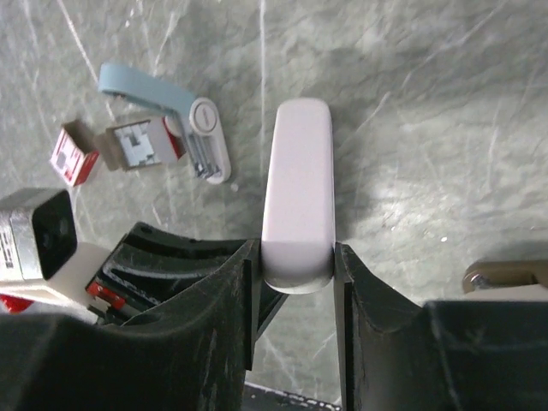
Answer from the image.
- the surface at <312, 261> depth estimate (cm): 13.6
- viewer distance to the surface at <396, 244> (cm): 23.4
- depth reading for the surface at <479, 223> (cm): 19.6
